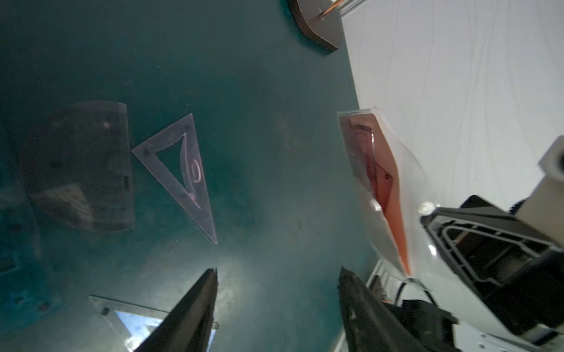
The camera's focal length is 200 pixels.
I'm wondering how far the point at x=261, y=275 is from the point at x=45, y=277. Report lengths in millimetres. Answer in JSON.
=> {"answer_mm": 186}
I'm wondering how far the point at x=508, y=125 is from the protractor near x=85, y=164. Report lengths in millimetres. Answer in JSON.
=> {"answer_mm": 766}
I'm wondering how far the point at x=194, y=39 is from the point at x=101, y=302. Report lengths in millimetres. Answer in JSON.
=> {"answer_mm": 241}
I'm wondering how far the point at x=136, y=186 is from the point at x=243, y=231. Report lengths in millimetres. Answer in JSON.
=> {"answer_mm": 118}
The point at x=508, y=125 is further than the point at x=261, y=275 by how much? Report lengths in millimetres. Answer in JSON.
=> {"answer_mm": 222}
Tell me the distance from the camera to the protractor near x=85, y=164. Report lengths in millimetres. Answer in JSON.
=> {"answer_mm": 142}
